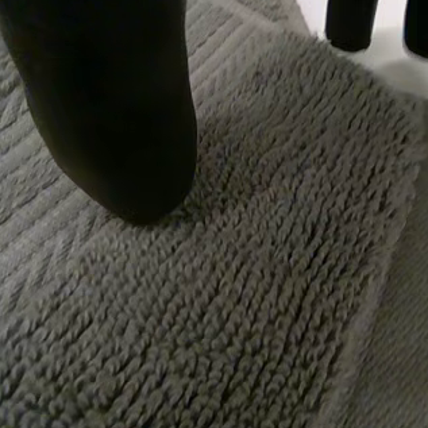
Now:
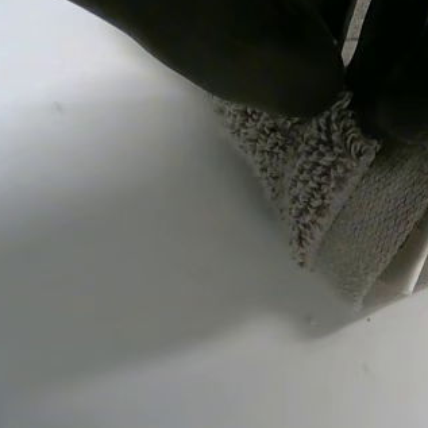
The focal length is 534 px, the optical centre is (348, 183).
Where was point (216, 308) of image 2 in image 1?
out of view
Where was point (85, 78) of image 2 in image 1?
out of view
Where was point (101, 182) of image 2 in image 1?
out of view
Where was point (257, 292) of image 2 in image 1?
out of view
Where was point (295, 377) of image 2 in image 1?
out of view
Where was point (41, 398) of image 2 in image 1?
out of view
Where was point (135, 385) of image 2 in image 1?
out of view
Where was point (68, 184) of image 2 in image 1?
out of view
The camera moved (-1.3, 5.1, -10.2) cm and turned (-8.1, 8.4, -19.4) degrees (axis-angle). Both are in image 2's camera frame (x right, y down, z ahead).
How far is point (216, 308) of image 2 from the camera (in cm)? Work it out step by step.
Same point in image 1: out of view, so can't triangulate
Depth: about 15.3 cm
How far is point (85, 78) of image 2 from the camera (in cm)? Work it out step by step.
Same point in image 1: out of view, so can't triangulate
Depth: about 16.0 cm
